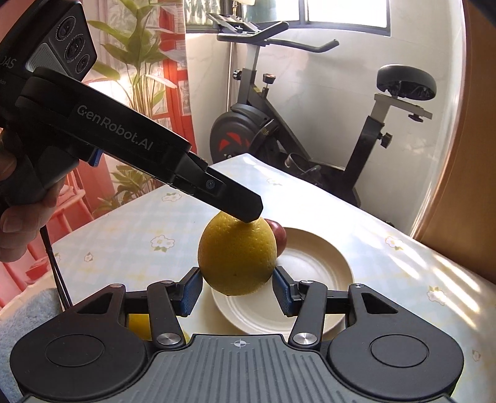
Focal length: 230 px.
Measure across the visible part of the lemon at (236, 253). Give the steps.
True size ≈ 4.6 cm
Endpoints: (219, 292), (252, 221)
Size in pixels = √((252 − 219)² + (292 − 221)²) = 78 px
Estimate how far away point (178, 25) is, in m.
0.613
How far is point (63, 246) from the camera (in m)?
0.389
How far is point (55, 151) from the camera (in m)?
0.095
